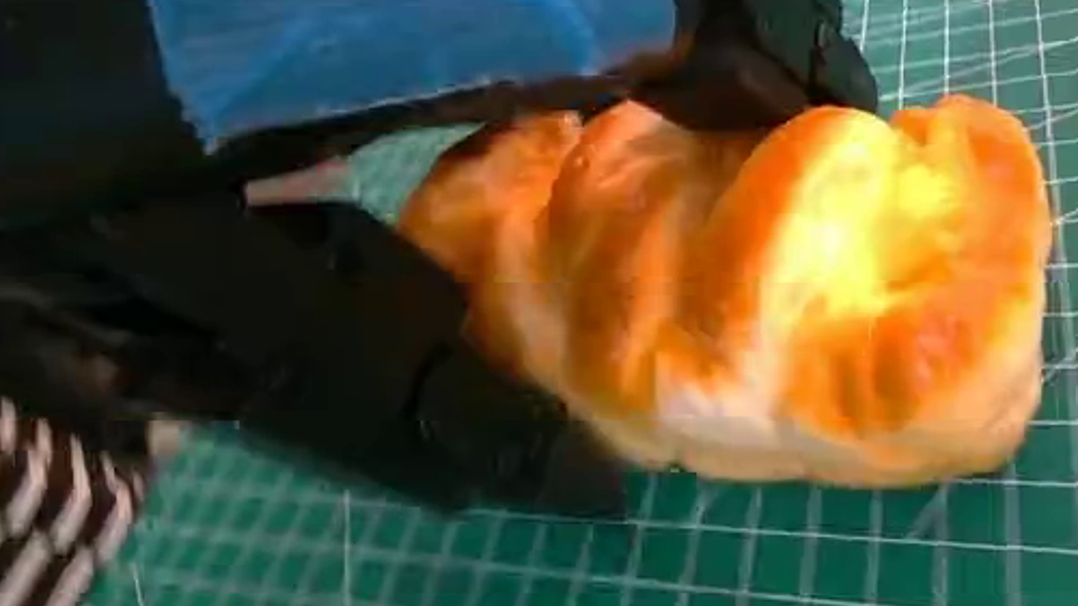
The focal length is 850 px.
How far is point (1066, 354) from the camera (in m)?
0.133
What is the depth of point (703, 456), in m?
0.125
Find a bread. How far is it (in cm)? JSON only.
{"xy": [798, 300], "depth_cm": 11.2}
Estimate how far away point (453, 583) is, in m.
0.150
